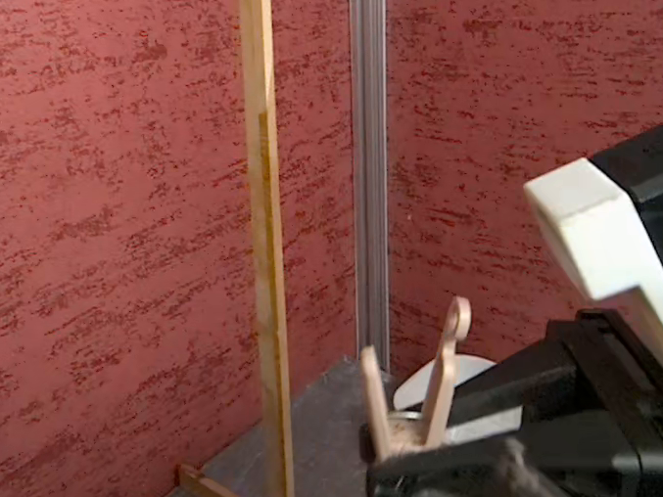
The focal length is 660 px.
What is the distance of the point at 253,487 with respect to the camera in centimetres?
78.7

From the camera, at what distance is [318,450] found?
850mm

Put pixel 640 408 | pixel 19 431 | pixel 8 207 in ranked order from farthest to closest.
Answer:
pixel 19 431 > pixel 8 207 > pixel 640 408

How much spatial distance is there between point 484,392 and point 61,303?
1.423 ft

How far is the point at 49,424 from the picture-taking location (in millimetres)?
609

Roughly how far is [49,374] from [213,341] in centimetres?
21.8

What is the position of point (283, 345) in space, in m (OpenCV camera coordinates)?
(-0.049, 0.078, 0.618)

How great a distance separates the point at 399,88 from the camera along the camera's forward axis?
2.969 ft

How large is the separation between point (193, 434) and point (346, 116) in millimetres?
426

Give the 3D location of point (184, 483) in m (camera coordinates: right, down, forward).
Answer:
(-0.170, 0.242, 0.768)

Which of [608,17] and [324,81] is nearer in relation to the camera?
[608,17]

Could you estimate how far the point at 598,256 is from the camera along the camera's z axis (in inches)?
8.38

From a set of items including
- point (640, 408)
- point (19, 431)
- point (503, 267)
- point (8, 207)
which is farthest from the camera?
point (503, 267)

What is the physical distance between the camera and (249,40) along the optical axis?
1.659 ft

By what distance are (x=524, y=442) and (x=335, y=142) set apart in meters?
0.685

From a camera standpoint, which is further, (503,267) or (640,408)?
(503,267)

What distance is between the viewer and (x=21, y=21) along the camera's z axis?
483 mm

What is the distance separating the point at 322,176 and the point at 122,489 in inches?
16.80

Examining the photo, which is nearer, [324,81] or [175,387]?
[175,387]

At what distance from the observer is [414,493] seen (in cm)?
25.4

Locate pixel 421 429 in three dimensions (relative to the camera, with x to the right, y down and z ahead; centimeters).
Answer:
(2.8, 5.8, 26.4)

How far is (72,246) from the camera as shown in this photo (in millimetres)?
581

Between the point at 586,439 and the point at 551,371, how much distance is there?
35mm
